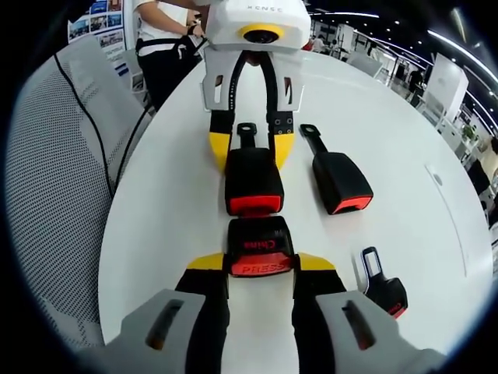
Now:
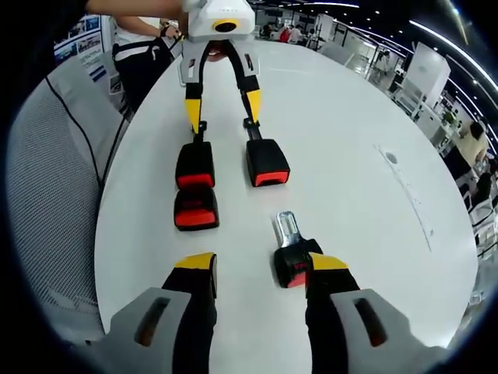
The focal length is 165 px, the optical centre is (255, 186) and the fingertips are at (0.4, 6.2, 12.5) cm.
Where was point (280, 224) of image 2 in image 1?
[363, 262]
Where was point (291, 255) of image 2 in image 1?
[382, 299]
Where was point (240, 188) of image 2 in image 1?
[310, 214]
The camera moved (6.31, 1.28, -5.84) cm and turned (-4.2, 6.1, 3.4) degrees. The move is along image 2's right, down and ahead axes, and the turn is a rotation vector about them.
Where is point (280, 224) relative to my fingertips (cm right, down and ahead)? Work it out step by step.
Same point in image 1: (363, 262)
Lens distortion: too large to triangulate
Depth ≈ 20.2 cm
Right of the camera ≈ 3.1 cm
Down from the camera ≈ 4.8 cm
Offset = (right, down, depth) - fingertips = (3.1, 4.8, 20.2) - (0.4, 6.2, 12.5) = (2.7, -1.4, 7.7) cm
Is that point where the fingertips would close? no
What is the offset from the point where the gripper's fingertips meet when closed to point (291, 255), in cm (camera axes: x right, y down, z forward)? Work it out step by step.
Same point in image 1: (382, 299)
Lens distortion: too large to triangulate
Depth ≈ 15.9 cm
Right of the camera ≈ 3.7 cm
Down from the camera ≈ 7.2 cm
Offset = (right, down, depth) - fingertips = (3.7, 7.2, 15.9) - (0.4, 6.2, 12.5) = (3.3, 1.0, 3.4) cm
Is that point where the fingertips would close? no
